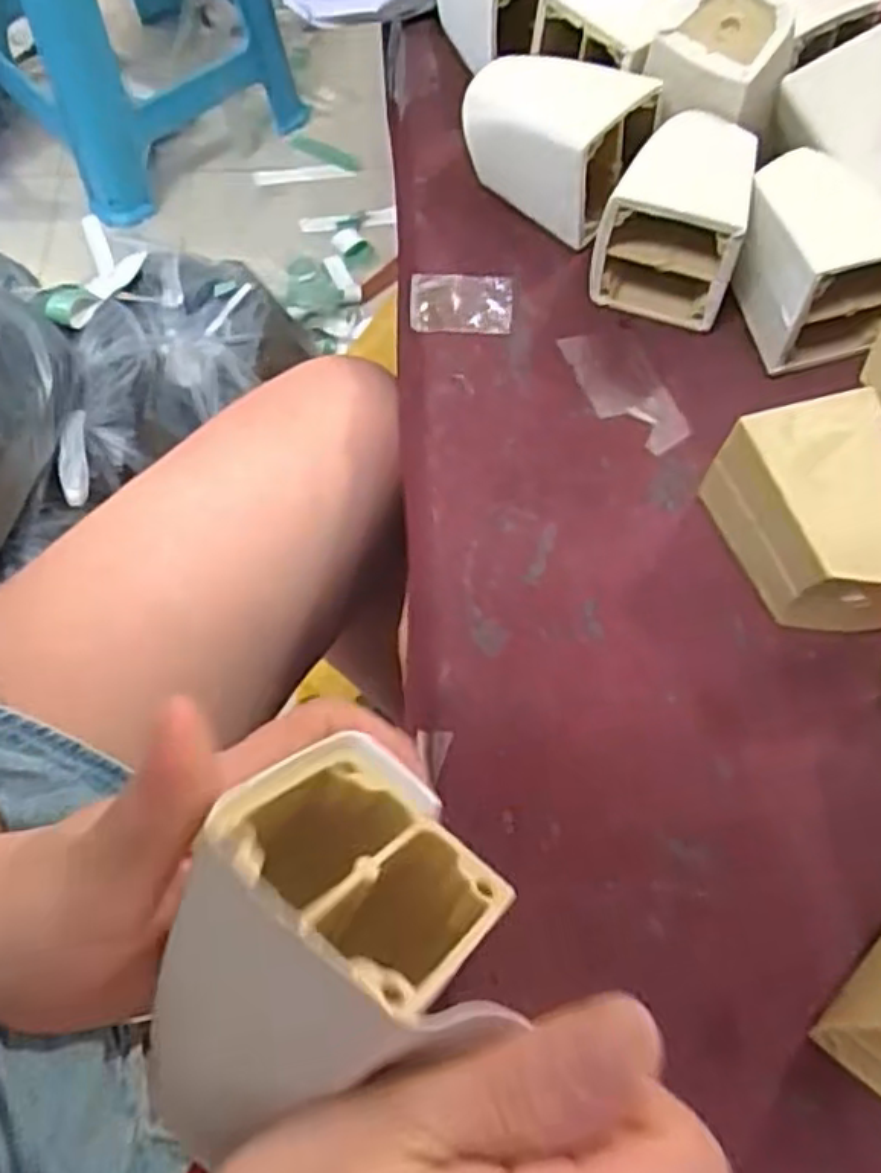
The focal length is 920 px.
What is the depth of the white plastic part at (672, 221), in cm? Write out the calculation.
Edge pixels: (710, 113), (641, 317)
Physical size ≈ 9.4 cm
Size in pixels = sqrt((710 - 641)^2 + (317 - 113)^2) = 215 px
Depth = focal length * physical size / size in pixels = 920 * 9.4 / 215 = 40.2 cm
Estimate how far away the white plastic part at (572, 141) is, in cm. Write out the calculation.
Edge pixels: (651, 77), (557, 239)
Physical size ≈ 8.7 cm
Size in pixels = sqrt((651 - 557)^2 + (239 - 77)^2) = 187 px
Depth = focal length * physical size / size in pixels = 920 * 8.7 / 187 = 42.8 cm
